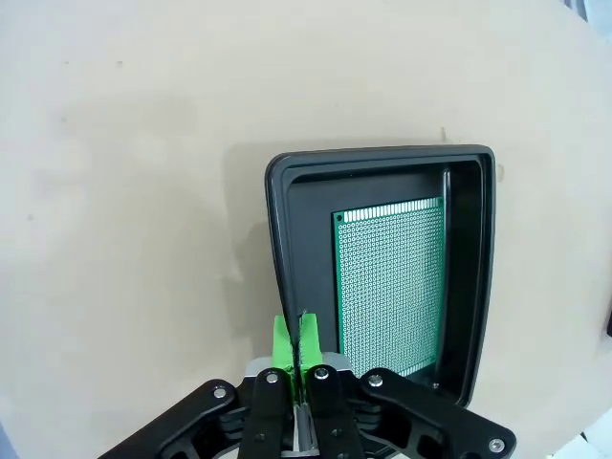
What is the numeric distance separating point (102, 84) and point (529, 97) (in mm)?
290

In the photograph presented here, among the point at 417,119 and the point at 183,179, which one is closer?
the point at 183,179

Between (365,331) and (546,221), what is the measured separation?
0.19m

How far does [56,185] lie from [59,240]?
2.9cm

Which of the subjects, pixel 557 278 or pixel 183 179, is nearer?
pixel 183 179

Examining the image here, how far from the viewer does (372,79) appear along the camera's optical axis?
7.15 inches

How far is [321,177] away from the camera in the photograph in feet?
0.51

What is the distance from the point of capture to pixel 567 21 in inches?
8.71

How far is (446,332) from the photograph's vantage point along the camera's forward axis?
0.678 ft

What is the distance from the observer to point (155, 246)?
166mm

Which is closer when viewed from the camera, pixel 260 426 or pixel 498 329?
pixel 260 426

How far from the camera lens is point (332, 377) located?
10.1 centimetres

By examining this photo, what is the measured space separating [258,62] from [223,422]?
162mm

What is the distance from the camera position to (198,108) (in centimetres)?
16.0

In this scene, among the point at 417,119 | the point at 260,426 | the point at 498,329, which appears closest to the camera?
the point at 260,426

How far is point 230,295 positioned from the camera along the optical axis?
0.18m

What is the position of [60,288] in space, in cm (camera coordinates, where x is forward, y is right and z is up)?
(15.5, -13.4, -3.0)

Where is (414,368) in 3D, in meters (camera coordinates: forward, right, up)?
(0.204, 0.071, -0.087)

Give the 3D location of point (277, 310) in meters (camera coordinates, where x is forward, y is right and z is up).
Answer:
(0.190, -0.015, -0.043)

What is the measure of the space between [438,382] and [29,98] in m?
0.31

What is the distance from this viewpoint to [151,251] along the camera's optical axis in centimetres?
16.6

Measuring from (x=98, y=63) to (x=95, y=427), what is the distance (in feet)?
0.72

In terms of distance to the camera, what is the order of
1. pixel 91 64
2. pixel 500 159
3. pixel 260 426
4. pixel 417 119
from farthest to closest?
pixel 500 159, pixel 417 119, pixel 91 64, pixel 260 426
